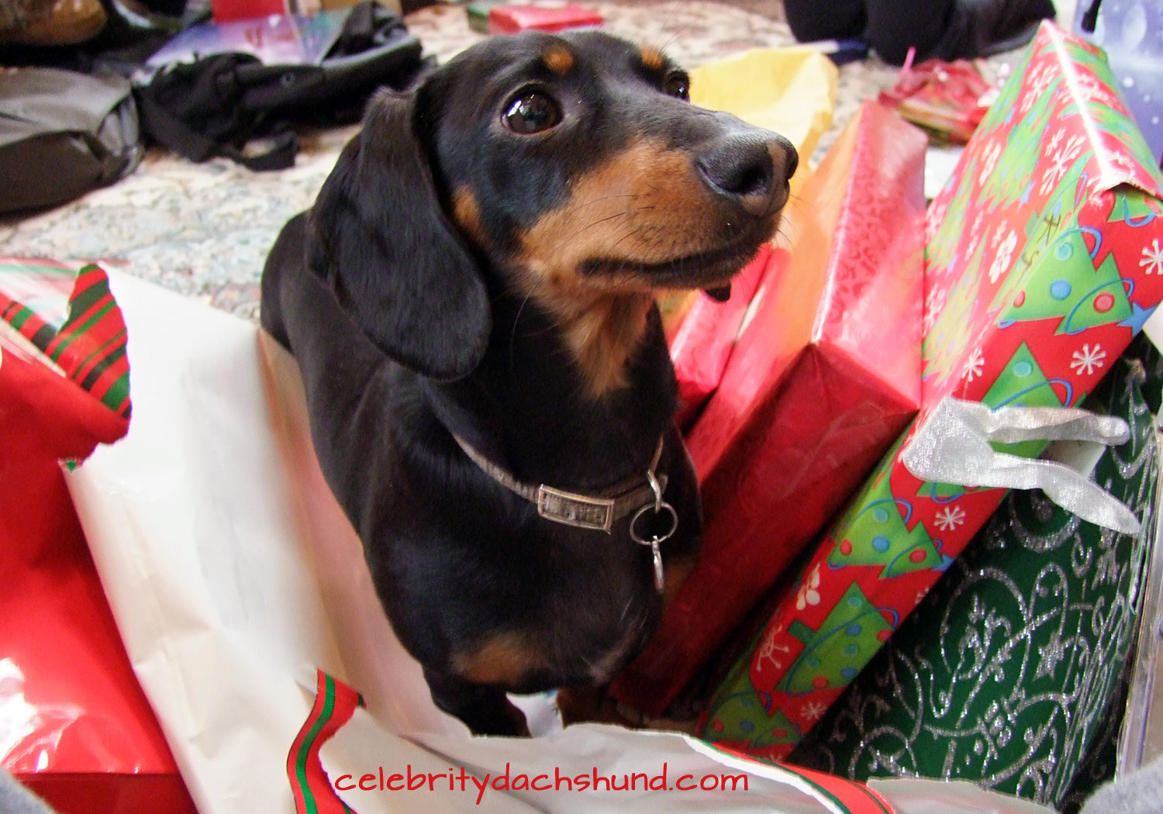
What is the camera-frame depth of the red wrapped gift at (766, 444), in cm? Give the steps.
Opposite edges: (920, 130), (647, 713)
Real size across the view ≈ 24.5 cm
Apparent size = √((920 - 647)² + (713 - 130)²) = 644 px
Focal length ≈ 1220 px
Distance = focal length · real size / apparent size = 1220 · 24.5 / 644 = 46.4 cm
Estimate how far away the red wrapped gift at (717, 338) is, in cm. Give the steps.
Opposite edges: (763, 245), (687, 429)
Real size across the view ≈ 8.7 cm
Apparent size = √((763 - 687)² + (429 - 245)²) = 199 px
Distance = focal length · real size / apparent size = 1220 · 8.7 / 199 = 53.3 cm
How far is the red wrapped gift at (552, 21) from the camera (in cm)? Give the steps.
Opposite edges: (488, 20), (602, 17)
Real size across the view ≈ 10.8 cm
Apparent size = √((602 - 488)² + (20 - 17)²) = 114 px
Distance = focal length · real size / apparent size = 1220 · 10.8 / 114 = 115.6 cm
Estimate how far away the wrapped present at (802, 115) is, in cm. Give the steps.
Opposite edges: (756, 49), (710, 392)
Real size across the view ≈ 17.5 cm
Apparent size = √((756 - 710)² + (392 - 49)²) = 346 px
Distance = focal length · real size / apparent size = 1220 · 17.5 / 346 = 61.7 cm
